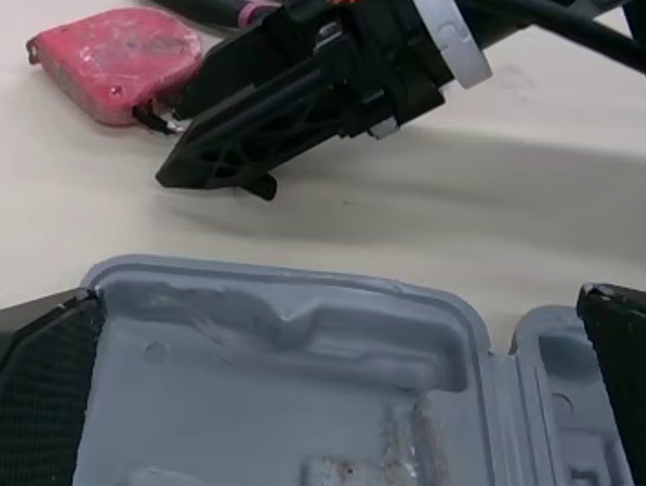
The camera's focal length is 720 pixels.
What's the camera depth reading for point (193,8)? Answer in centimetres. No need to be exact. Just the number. 33
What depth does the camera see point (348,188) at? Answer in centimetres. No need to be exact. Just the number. 28
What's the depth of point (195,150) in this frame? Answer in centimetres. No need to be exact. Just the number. 24
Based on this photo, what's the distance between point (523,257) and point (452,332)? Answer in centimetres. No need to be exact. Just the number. 7
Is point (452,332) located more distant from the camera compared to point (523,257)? Nope.
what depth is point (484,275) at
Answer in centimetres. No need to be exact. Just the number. 26
